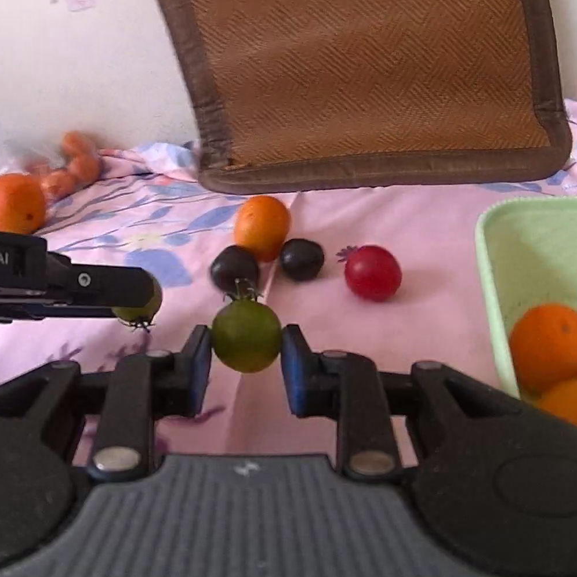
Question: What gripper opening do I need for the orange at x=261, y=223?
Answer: 32 mm

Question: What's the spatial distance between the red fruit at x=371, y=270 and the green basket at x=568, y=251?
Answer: 105 mm

